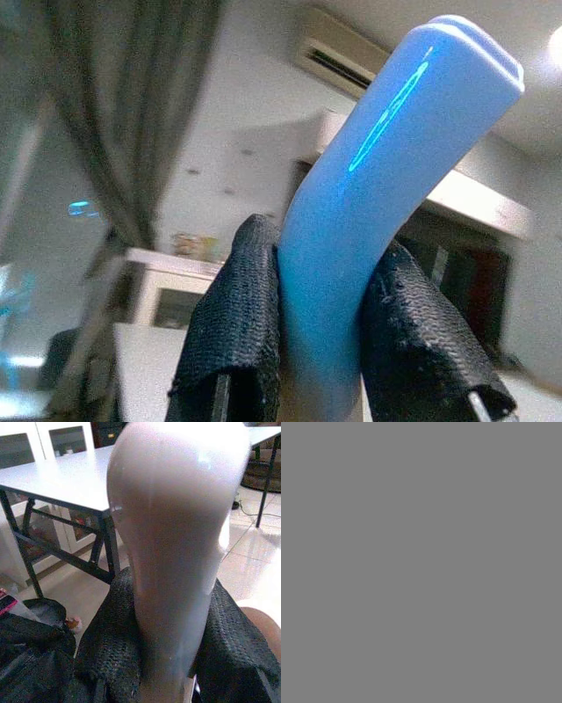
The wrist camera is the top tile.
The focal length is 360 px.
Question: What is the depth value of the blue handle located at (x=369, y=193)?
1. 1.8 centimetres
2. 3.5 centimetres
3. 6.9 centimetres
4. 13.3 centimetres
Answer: 3. 6.9 centimetres

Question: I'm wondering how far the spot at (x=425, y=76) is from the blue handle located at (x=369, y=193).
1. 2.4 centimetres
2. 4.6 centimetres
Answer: 1. 2.4 centimetres

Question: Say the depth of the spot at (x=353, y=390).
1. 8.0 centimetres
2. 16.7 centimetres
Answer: 1. 8.0 centimetres

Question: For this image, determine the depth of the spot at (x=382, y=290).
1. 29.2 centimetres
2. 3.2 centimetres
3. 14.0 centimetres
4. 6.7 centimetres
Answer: 4. 6.7 centimetres

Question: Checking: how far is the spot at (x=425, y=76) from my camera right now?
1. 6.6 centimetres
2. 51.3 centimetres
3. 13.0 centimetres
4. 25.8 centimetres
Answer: 1. 6.6 centimetres

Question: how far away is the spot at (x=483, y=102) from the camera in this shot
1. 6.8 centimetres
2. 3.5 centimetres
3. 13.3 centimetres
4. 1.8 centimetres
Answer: 1. 6.8 centimetres

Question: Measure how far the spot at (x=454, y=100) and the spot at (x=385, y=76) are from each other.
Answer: 1.4 centimetres

